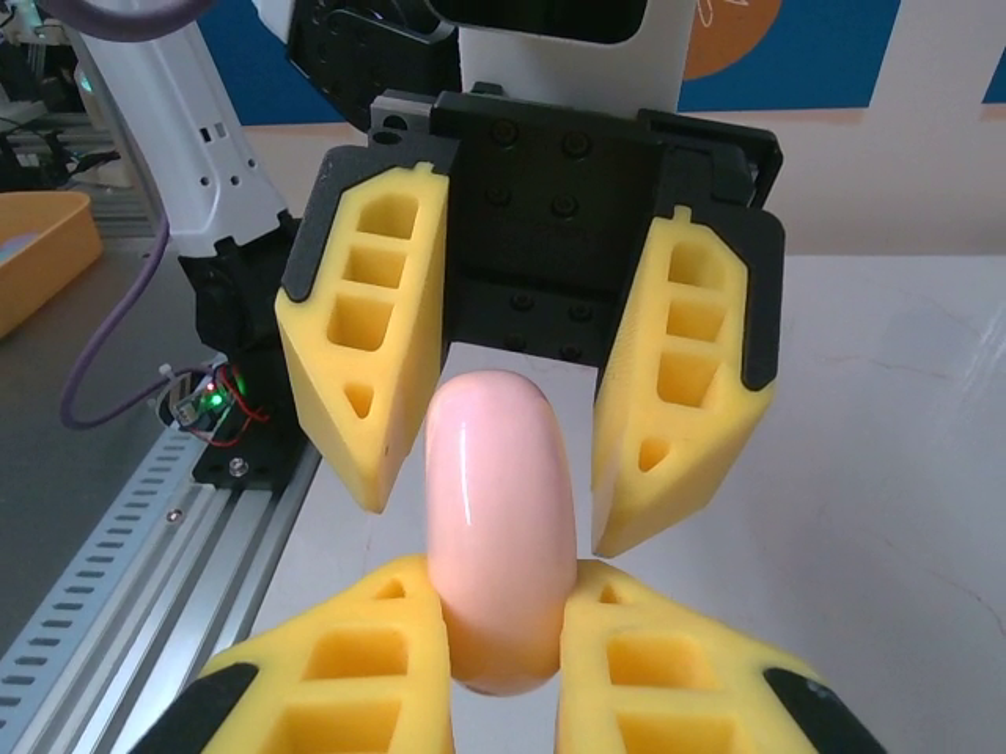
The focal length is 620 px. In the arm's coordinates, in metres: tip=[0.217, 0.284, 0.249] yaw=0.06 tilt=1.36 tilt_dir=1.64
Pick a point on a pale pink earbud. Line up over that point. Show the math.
Pale pink earbud: pixel (500, 527)
Going straight down, the gripper lands at: (508, 598)
Offset right in the picture ≈ -0.001 m
Offset up in the picture ≈ -0.005 m (as if seen from straight overhead; perspective puts the point's pixel above the landing spot)
Picture right, in the arm's axes = (cos(yaw), sin(yaw)) = (cos(0.06), sin(0.06)) = (0.998, 0.060)
Picture up, in the arm's axes = (-sin(yaw), cos(yaw)) = (-0.060, 0.998)
Move = offset right × picture right + offset up × picture up = -0.001 × (0.998, 0.060) + (-0.005) × (-0.060, 0.998) = (-0.001, -0.005) m
Goal = tip + move = (0.217, 0.284) + (-0.001, -0.005) = (0.216, 0.279) m
Distance to move = √((-0.001)² + (-0.005)²) = 0.005 m
Lined up to begin with (within 0.02 m)? 0.005 < 0.02, so yes
